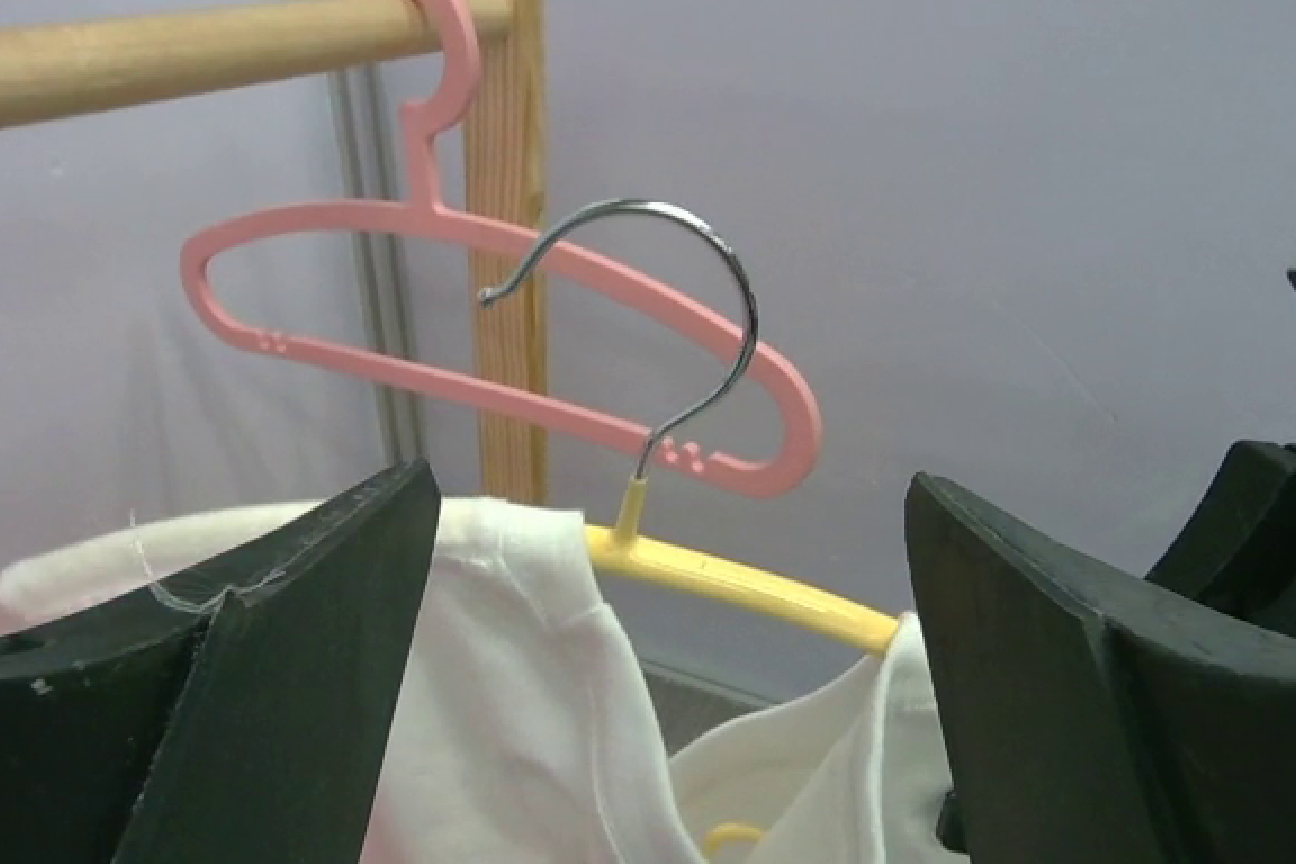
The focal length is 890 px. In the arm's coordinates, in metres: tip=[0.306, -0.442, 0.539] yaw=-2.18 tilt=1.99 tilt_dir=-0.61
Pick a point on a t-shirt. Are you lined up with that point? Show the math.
T-shirt: pixel (534, 799)
Going straight down, the gripper lands at: (666, 797)
Error right in the image ~ -0.032 m
Error up in the image ~ 0.018 m
Image right, in the arm's axes = (cos(yaw), sin(yaw)) = (cos(-2.18), sin(-2.18)) = (-0.572, -0.820)
Image up, in the arm's axes = (-sin(yaw), cos(yaw)) = (0.820, -0.572)
Move = error right * image right + error up * image up = -0.032 * (-0.572, -0.820) + 0.018 * (0.820, -0.572) = (0.033, 0.016) m
Target = tip + move = (0.306, -0.442) + (0.033, 0.016) = (0.339, -0.426) m
Distance to move = sqrt(0.033**2 + 0.016**2) = 0.037 m
Lined up (within 0.02 m)? 0.037 >= 0.02, so no
